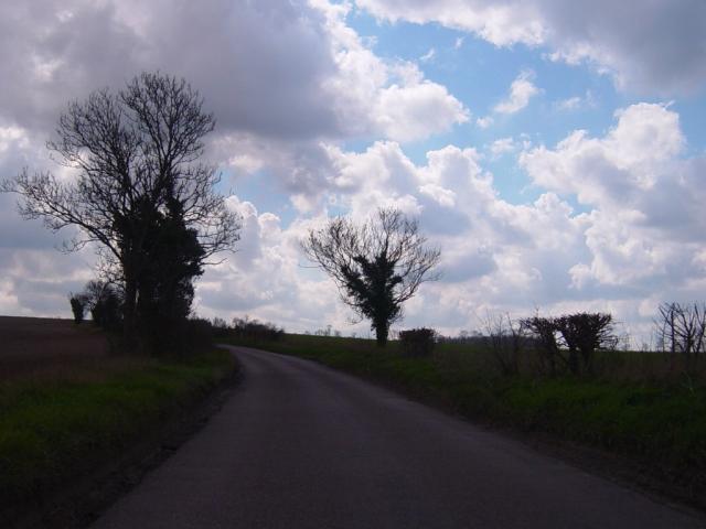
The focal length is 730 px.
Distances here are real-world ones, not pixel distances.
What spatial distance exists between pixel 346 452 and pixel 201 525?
484 centimetres

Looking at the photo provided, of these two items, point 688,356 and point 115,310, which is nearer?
point 688,356

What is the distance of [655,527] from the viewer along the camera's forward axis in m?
7.59

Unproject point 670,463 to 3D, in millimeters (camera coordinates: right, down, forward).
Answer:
(4583, 2877, 10547)

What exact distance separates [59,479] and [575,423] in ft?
30.7

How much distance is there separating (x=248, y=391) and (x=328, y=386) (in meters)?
3.56

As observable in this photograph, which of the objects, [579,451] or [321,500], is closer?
[321,500]

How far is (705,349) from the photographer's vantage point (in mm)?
14648

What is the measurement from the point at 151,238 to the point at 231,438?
21205 millimetres

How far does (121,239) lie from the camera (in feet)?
102

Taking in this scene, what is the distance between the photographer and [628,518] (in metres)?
7.94

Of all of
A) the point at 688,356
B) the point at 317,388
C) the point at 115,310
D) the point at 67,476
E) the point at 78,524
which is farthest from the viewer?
the point at 115,310

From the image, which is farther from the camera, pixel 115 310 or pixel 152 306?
pixel 115 310

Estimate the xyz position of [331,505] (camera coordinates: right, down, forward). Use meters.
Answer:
(-0.24, 2.68, 8.11)

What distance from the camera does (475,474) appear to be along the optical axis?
10.1 metres

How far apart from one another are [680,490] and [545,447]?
3787mm

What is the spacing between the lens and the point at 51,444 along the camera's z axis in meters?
9.52

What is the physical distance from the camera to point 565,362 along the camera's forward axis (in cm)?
1878

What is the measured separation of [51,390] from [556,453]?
9086 mm

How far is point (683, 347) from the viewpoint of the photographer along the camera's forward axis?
14914 mm

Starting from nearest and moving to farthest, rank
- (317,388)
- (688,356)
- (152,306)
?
1. (688,356)
2. (317,388)
3. (152,306)

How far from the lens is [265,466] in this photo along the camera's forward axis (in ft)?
34.3

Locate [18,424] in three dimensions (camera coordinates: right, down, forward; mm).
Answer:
(-4512, 2163, 9836)
